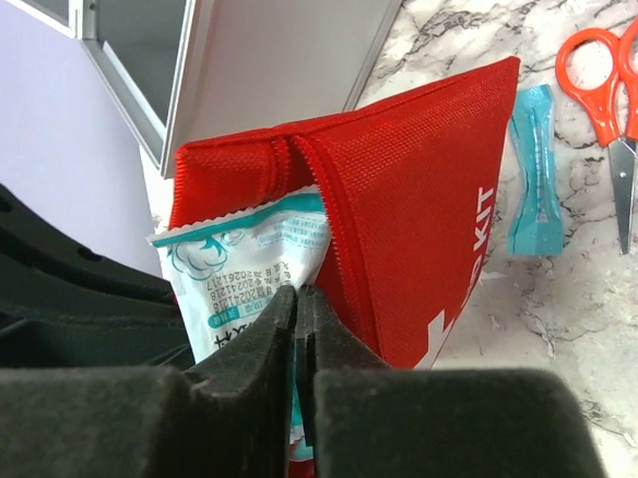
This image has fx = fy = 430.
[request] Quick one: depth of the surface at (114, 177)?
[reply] Approximately 59.1 cm.
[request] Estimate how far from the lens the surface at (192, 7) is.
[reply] I'd estimate 16.9 cm.
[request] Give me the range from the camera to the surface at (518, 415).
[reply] Approximately 3.2 cm.
